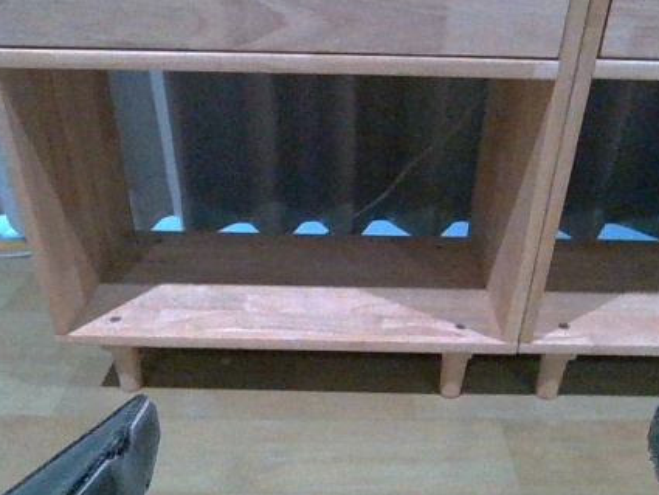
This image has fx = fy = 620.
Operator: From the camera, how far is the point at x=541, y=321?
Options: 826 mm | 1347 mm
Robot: 826 mm
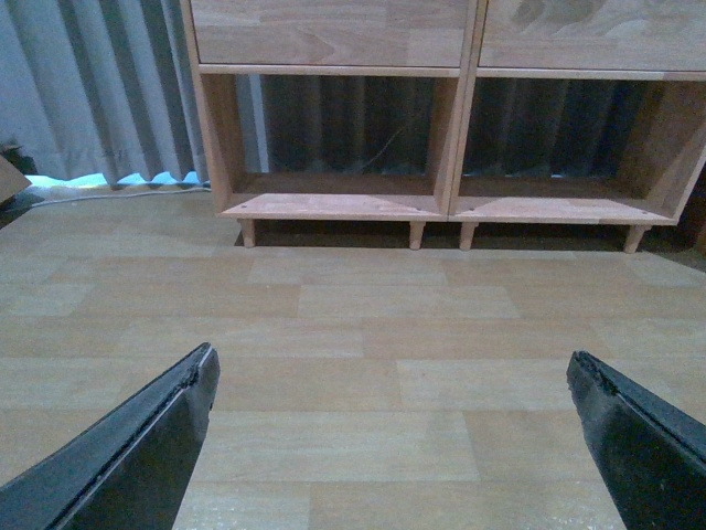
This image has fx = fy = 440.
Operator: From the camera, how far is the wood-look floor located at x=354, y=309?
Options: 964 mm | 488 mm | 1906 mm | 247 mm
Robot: 964 mm
